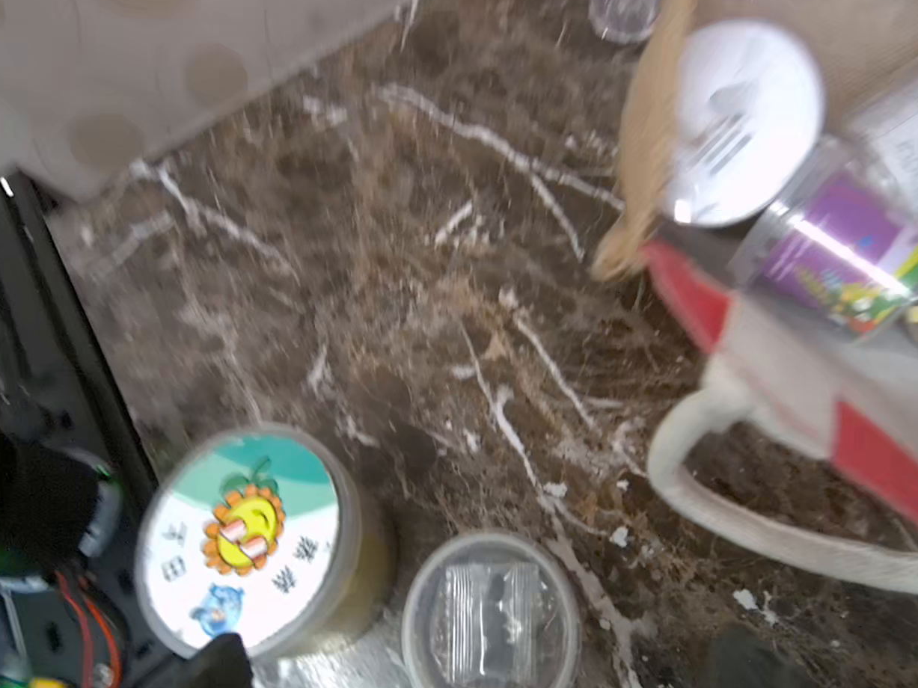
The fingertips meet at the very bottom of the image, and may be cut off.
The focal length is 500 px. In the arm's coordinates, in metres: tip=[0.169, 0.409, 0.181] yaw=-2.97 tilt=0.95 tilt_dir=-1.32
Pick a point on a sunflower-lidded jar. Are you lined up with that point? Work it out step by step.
Sunflower-lidded jar: at (237, 538)
Going straight down, the gripper lands at: (510, 652)
Error right in the image ≈ -0.103 m
Error up in the image ≈ 0.035 m
Image right, in the arm's axes = (cos(yaw), sin(yaw)) = (cos(-2.97), sin(-2.97)) = (-0.985, -0.171)
Image up, in the arm's axes = (-sin(yaw), cos(yaw)) = (0.171, -0.985)
Move = error right × image right + error up × image up = -0.103 × (-0.985, -0.171) + 0.035 × (0.171, -0.985) = (0.107, -0.017) m
Goal = tip + move = (0.169, 0.409) + (0.107, -0.017) = (0.276, 0.392) m
Length of the move = √(0.107² + (-0.017)²) = 0.108 m
Lined up (within 0.02 m)? 0.108 ≥ 0.02, so no
